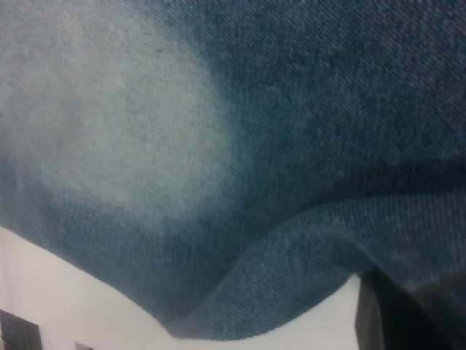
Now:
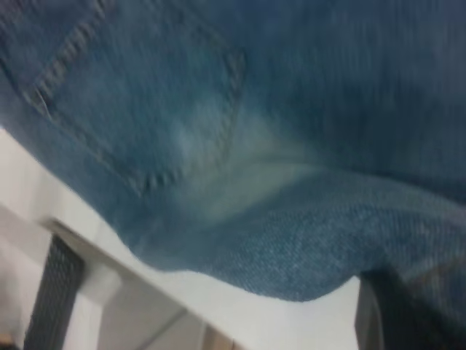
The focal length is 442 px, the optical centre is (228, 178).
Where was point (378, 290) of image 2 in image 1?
on the gripper
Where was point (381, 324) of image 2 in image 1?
on the gripper
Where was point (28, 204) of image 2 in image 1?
out of view
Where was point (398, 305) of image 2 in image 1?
on the gripper
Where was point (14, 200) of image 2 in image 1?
out of view
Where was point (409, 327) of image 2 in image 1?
on the gripper
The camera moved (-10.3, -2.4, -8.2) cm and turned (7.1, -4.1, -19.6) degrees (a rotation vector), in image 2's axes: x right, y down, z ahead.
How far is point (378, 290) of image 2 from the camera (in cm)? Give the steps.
In image 1: it moves with the camera, so can't triangulate
Depth by eye ≈ 10.9 cm
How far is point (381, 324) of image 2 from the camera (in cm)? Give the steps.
In image 1: it moves with the camera, so can't triangulate
Depth by eye ≈ 9.5 cm
